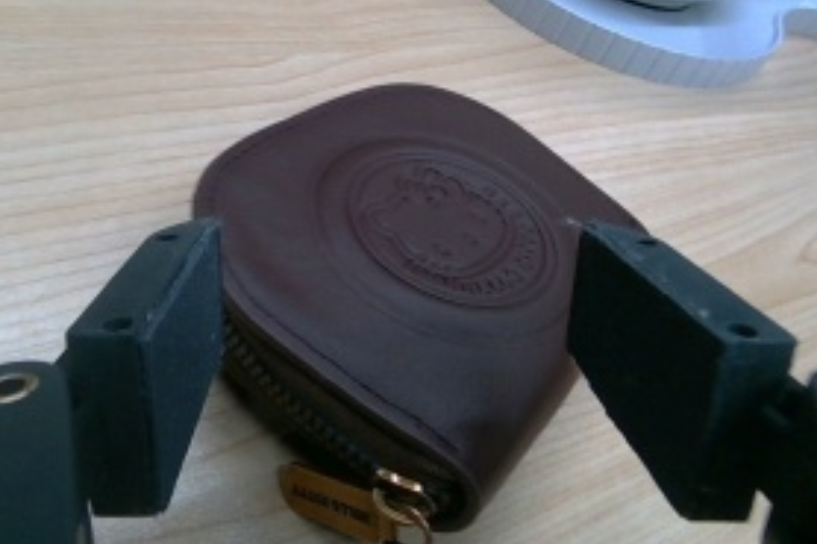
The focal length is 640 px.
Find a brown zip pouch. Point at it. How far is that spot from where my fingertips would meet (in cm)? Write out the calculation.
Where the fingertips would meet: at (396, 266), depth ≈ 11.2 cm
Brown zip pouch: at (401, 210), depth ≈ 14.2 cm
Forward = object depth - fingertip depth = 14.2 - 11.2 = 3.0 cm
Right of the fingertips ≈ 0.4 cm
Down from the fingertips ≈ -1.1 cm
Total distance = √(forward² + right² + down²) = √(3.0² + 0.4² + (-1.1)²) = 3.2 cm
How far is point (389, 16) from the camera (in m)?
0.256
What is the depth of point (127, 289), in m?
0.077
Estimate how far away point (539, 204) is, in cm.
15.6
